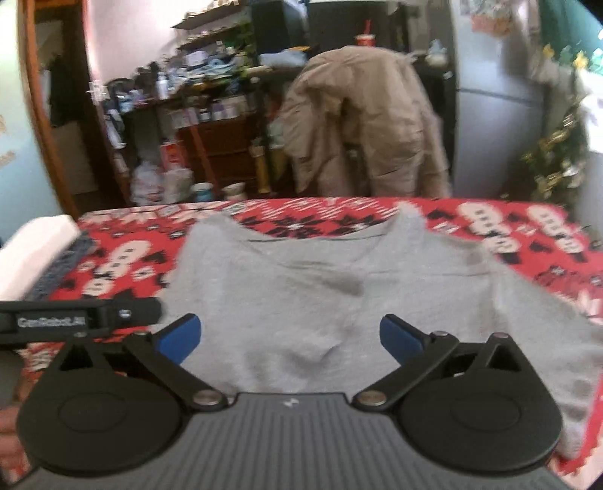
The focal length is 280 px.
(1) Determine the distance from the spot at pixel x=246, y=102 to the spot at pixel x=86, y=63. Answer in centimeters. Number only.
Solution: 132.3
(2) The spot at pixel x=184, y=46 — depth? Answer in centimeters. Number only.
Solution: 149.4
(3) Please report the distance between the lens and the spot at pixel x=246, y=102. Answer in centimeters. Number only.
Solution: 144.9
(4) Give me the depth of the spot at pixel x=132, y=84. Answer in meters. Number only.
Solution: 1.650
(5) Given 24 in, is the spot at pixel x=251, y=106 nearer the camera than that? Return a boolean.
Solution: False
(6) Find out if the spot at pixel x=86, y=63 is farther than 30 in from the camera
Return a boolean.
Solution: True
